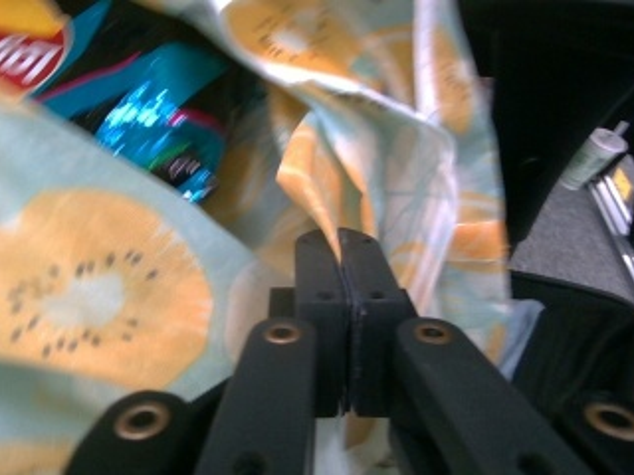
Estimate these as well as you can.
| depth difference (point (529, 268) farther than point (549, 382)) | 78.8 centimeters |
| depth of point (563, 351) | 26.5 centimeters |
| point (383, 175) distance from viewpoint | 13.5 centimeters |
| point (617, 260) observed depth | 110.8 centimeters |
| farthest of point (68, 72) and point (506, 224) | point (506, 224) |
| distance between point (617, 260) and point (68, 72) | 128.0 centimeters |
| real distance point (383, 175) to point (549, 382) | 19.3 centimeters |
